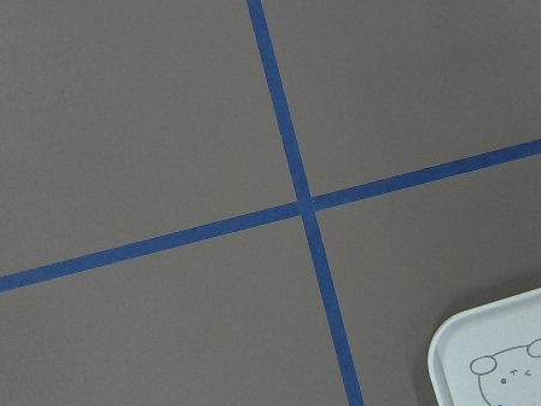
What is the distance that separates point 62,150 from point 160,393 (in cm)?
17.8

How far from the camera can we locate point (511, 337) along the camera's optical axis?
376 mm

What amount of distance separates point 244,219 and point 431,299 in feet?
0.457

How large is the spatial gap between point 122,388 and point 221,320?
8.0 cm

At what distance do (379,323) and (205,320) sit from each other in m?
0.118

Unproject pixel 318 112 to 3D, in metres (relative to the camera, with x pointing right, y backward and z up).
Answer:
(0.033, -0.386, 0.062)

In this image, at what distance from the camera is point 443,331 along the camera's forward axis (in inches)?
14.61

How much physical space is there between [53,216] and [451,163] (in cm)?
27.5

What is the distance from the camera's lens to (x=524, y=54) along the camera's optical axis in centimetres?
37.8

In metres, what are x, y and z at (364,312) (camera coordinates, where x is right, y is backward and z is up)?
(0.064, -0.384, -0.075)

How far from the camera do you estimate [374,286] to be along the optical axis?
1.259ft

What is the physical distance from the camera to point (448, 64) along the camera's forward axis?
0.381 metres

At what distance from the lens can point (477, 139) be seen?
380 mm

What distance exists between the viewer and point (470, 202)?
1.249ft

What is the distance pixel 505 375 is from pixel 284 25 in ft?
0.929

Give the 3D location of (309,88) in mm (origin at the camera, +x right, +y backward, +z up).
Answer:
(27, -386, 79)

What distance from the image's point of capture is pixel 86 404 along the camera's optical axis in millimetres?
394

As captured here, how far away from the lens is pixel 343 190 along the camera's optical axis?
385 mm
